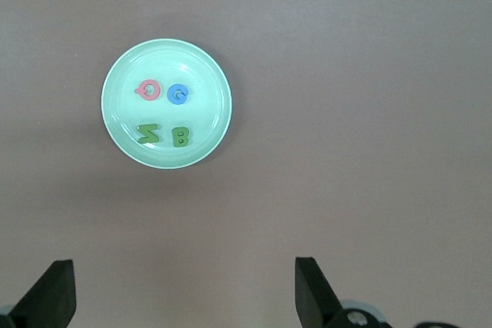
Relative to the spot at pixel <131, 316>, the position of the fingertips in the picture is higher.
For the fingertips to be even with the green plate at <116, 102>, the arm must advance 43 centimetres.
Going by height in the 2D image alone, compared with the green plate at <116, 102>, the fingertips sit lower.
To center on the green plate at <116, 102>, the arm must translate left.
